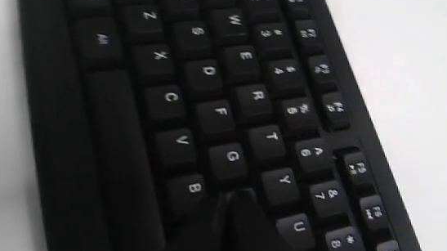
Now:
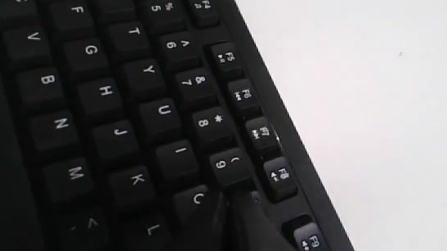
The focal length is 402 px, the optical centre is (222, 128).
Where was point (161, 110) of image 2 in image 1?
[294, 226]
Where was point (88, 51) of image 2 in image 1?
[229, 157]
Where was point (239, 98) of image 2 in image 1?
[369, 215]
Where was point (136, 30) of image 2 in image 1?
[273, 135]
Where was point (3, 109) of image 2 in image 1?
[153, 217]
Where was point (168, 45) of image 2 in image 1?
[302, 152]
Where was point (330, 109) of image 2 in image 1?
[442, 214]
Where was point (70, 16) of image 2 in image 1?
[214, 119]
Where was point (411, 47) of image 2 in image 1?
out of view
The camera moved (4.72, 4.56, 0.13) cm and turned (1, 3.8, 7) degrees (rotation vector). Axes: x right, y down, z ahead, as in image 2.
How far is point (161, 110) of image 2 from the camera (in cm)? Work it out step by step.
In image 1: (294, 226)
Lens distortion: small
Corrected for the turn = (294, 226) rotated by (-1, -3.8, -7) degrees = (279, 225)
Disparity in x = 279 - 161 = 118 px
Pixels from centre = 279 - 222 = 57 px
Depth = (focal length · move right - pixels from centre · move ahead) / disparity = (402 · 4.72 - 57 · 0.13) / 118 = (1897.44 - 7.41) / 118 = 1890.03 / 118 = 16.0 cm
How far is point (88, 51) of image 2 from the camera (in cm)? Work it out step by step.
In image 1: (229, 157)
Lens distortion: small
Corrected for the turn = (229, 157) rotated by (-1, -3.8, -7) degrees = (206, 165)
Disparity in x = 206 - 88 = 118 px
Pixels from centre = 206 - 222 = -16 px
Depth = (focal length · move right - pixels from centre · move ahead) / disparity = (402 · 4.72 - (-16) · 0.13) / 118 = (1897.44 - (-2.08)) / 118 = 1899.52 / 118 = 16.1 cm
